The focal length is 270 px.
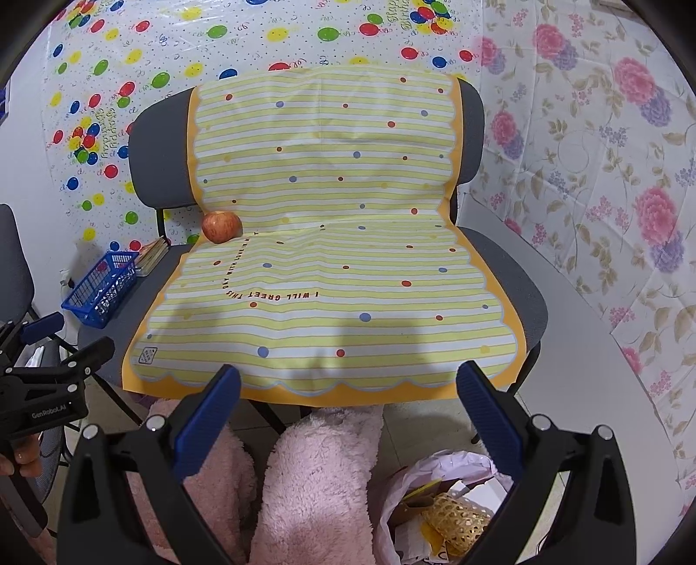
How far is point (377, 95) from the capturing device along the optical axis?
0.429 meters

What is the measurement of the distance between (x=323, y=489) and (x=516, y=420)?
0.875 ft

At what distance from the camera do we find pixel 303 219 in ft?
1.856

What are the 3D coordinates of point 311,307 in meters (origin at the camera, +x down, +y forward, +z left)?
(0.019, 0.353, 0.048)

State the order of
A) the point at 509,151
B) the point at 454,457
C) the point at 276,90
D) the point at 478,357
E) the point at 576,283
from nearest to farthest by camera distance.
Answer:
the point at 478,357 < the point at 454,457 < the point at 276,90 < the point at 576,283 < the point at 509,151

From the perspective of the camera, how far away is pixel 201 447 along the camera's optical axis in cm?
6.8

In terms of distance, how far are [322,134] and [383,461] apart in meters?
0.777

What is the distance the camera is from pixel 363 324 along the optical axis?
338 mm

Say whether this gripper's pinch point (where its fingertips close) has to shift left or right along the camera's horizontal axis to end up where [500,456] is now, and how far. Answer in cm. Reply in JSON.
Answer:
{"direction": "right", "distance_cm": 4.8}

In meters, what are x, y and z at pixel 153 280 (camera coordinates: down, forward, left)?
(-0.026, 0.425, 0.380)

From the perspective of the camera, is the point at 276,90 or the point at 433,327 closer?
the point at 433,327

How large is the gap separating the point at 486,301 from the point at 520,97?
0.597 metres

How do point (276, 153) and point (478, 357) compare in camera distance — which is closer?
point (478, 357)

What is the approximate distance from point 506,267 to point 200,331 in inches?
19.89

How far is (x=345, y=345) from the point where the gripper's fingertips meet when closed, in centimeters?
19.0

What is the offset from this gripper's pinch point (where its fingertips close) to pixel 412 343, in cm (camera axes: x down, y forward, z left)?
(2.4, 19.0, -7.8)

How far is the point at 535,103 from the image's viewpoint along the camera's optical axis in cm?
41.7

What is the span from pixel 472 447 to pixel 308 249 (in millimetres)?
675

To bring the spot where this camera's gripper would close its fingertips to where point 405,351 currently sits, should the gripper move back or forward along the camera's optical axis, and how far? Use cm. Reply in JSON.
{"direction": "forward", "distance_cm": 18.3}

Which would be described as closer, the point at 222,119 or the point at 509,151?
the point at 222,119

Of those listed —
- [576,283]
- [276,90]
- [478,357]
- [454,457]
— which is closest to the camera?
[478,357]

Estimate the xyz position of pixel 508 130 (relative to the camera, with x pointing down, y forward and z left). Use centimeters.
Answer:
(-45.9, 54.7, -45.2)

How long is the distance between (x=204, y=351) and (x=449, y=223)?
0.544 m

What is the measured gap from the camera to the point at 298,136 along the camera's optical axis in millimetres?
446

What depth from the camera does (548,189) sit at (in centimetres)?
49.0

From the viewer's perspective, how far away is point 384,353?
0.311 m

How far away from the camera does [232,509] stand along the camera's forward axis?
0.247m
